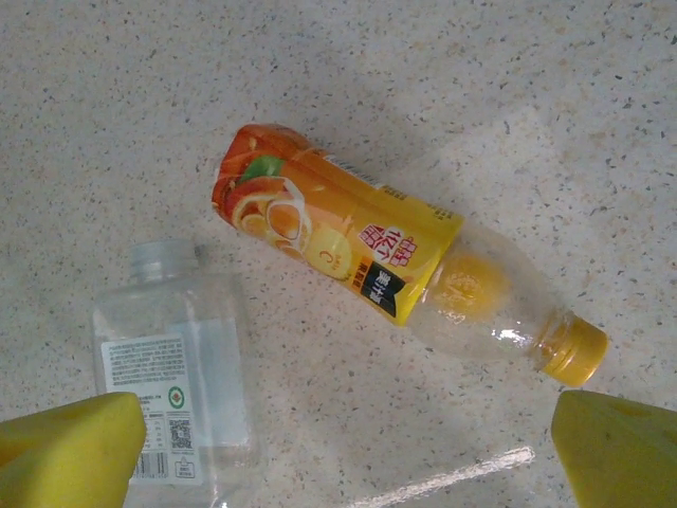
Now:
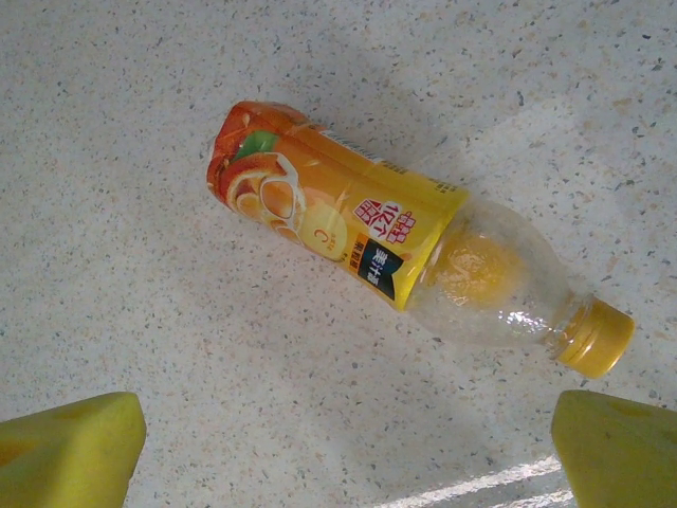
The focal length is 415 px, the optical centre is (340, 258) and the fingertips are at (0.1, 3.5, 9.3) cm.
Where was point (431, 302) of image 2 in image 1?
[429, 319]
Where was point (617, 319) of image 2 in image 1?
[593, 334]
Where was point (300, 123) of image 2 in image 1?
[304, 148]
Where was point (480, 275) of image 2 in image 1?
[473, 295]
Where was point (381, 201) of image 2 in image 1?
[384, 227]
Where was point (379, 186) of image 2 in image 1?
[381, 212]
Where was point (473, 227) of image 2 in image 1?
[467, 250]
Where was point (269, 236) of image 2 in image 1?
[267, 250]
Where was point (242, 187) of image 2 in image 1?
[249, 208]
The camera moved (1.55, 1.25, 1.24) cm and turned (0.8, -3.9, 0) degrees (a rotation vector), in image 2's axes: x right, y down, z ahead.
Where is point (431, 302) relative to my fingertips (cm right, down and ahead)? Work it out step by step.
Match in image 1: (429, 319)
Lens distortion: small
With the camera's turn undone = (429, 319) rotated by (-0.8, 3.9, 0) degrees = (459, 326)
Shift in x = 459 - 431 = 28 px
Pixels from centre = 459 - 340 = 119 px
Depth = (focal length * move right - pixels from centre * move ahead) / shift = (415 * 1.55 - 119 * 1.24) / 28 = (643.25 - 147.56) / 28 = 495.69 / 28 = 17.7 cm
Right of the camera = (x - centre x) * depth / focal length = (431 - 340) * 17.7 / 415 = 3.9 cm
Down from the camera = (y - centre y) * depth / focal length = (302 - 258) * 17.7 / 415 = 1.9 cm
Offset = (right, down, depth) - fingertips = (3.9, 1.9, 17.7) - (0.1, 3.5, 9.3) = (3.8, -1.6, 8.4) cm
If I closed now, would that point be between the fingertips? no
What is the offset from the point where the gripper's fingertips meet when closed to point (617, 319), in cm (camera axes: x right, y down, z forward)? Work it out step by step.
Match in image 1: (593, 334)
Lens distortion: small
With the camera's turn undone = (593, 334) rotated by (-0.8, 3.9, 0) degrees = (634, 344)
Shift in y = 344 - 319 = 25 px
Pixels from centre = 344 - 258 = 86 px
Depth = (focal length * move down - pixels from centre * move ahead) / shift = (415 * 1.25 - 86 * 1.24) / 25 = (518.75 - 106.64) / 25 = 412.11 / 25 = 16.5 cm
Right of the camera ~ 11.2 cm
Down from the camera ~ 2.5 cm
Offset = (right, down, depth) - fingertips = (11.2, 2.5, 16.5) - (0.1, 3.5, 9.3) = (11.1, -1.0, 7.2) cm
If I closed now, would that point be between the fingertips? no
